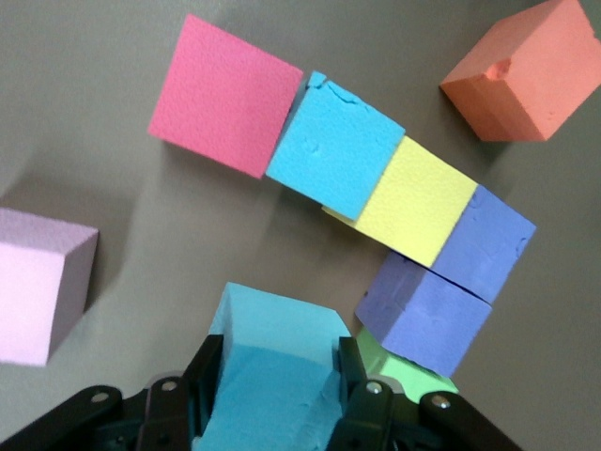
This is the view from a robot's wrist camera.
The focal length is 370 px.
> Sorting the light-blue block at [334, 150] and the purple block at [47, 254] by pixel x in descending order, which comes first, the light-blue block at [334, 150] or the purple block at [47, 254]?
the light-blue block
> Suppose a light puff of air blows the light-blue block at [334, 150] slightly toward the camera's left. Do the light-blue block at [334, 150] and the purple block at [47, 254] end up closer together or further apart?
closer together
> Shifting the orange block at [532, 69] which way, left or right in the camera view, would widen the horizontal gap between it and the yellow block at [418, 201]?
right
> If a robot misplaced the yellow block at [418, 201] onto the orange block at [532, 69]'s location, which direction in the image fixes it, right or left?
left
